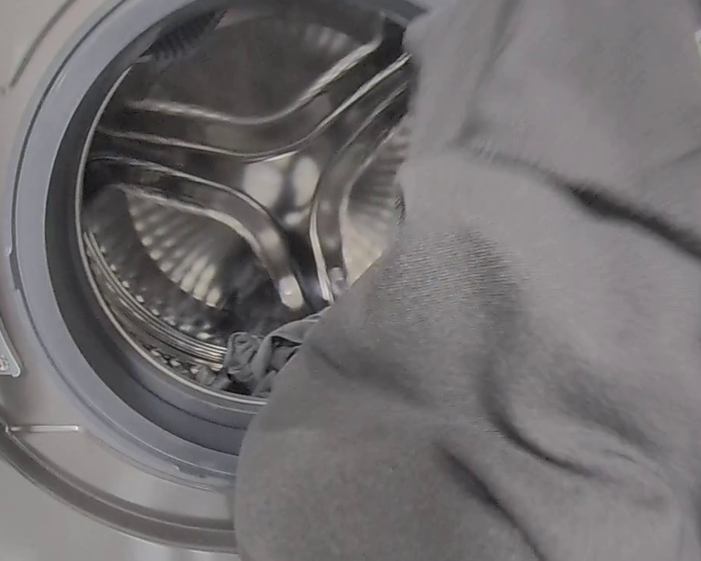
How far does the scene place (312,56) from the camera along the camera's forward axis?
45.1cm

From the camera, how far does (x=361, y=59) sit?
46.8 centimetres

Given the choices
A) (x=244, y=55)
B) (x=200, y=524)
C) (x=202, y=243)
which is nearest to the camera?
(x=200, y=524)

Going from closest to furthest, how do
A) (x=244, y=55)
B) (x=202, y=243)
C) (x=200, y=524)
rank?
(x=200, y=524) → (x=244, y=55) → (x=202, y=243)

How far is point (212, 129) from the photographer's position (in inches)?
17.80

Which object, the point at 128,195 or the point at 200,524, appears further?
the point at 128,195

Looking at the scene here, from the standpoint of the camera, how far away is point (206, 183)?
46.8cm

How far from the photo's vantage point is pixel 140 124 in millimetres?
440

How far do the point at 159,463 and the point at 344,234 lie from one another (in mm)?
354

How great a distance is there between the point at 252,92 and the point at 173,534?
0.43 meters

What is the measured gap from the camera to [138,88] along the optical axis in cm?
43.2

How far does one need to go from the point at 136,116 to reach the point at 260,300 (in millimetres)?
270

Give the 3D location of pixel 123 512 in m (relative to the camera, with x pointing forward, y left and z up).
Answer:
(0.248, 0.169, -0.151)

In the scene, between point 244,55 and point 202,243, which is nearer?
point 244,55

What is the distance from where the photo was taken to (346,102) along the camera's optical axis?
47.3 centimetres

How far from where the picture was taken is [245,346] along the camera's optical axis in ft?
1.40

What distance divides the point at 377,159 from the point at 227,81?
19.8 cm

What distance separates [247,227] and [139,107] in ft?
0.60

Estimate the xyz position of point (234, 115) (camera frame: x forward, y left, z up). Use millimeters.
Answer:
(451, 134, 182)

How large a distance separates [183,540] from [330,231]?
37.0 cm

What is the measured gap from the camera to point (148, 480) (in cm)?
24.8

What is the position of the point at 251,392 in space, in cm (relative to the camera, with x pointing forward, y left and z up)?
(37.4, 9.5, -10.1)
